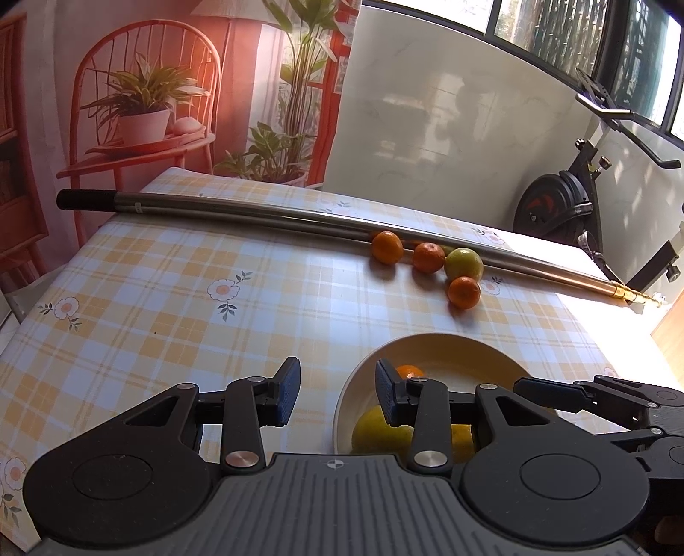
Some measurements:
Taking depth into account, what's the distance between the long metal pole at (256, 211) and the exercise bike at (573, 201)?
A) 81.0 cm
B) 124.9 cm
B) 124.9 cm
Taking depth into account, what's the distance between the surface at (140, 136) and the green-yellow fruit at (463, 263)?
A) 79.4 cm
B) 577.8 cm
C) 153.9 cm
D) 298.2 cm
A) 79.4 cm
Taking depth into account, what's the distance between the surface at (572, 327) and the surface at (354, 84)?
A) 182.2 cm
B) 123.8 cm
B) 123.8 cm
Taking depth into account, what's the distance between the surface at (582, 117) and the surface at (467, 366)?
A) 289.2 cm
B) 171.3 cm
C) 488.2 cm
B) 171.3 cm
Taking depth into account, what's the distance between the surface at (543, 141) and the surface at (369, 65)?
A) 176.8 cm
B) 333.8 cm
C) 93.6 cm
C) 93.6 cm
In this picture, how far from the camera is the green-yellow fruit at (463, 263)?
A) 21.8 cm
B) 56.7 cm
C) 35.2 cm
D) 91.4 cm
C) 35.2 cm
